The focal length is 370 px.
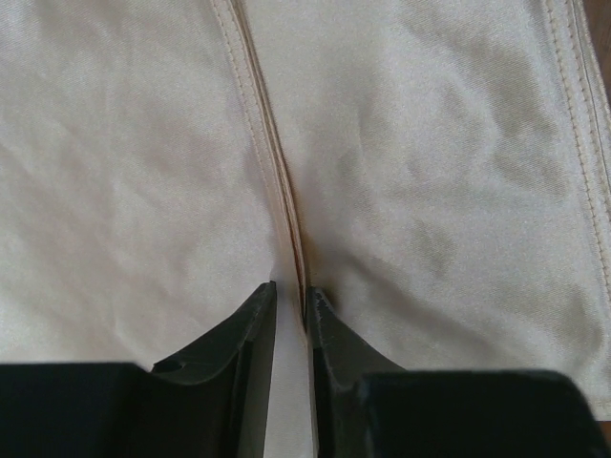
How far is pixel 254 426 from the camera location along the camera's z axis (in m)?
0.086

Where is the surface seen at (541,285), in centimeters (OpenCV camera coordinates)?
(8.5, 2.0, 13.6)

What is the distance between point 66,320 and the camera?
0.178 meters

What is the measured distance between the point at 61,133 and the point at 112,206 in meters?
0.038

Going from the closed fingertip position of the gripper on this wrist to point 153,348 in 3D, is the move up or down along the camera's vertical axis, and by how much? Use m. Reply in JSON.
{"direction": "down", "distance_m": 0.030}

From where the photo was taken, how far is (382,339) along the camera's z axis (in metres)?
0.149

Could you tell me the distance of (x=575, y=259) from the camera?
0.133 m

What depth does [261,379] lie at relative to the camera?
0.096 metres

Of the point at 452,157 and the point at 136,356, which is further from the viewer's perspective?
the point at 136,356

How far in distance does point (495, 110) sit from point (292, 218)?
82mm

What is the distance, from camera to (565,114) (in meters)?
0.125

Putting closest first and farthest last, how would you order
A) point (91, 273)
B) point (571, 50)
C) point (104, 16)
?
point (571, 50)
point (104, 16)
point (91, 273)

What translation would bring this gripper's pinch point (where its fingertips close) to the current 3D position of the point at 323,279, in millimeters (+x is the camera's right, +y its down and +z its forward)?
(13, -6, 1)

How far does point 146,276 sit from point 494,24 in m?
0.167

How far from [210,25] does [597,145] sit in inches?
5.68

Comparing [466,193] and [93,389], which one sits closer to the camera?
[93,389]

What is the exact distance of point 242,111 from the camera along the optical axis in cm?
14.3

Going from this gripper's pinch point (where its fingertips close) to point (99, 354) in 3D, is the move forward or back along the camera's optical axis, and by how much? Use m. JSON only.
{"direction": "forward", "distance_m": 0.029}

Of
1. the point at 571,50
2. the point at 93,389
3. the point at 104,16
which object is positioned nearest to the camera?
the point at 93,389

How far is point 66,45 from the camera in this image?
15.1 centimetres

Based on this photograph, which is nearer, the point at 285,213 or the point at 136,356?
the point at 285,213

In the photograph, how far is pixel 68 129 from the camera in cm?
15.8

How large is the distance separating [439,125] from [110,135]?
5.20 inches

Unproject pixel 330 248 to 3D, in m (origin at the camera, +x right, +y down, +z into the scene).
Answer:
(0.007, 0.006, 0.146)

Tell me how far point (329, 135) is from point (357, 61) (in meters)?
0.027

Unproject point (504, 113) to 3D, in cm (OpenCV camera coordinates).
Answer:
(6.7, -4.1, 12.8)

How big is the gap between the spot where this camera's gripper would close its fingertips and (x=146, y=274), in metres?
0.067
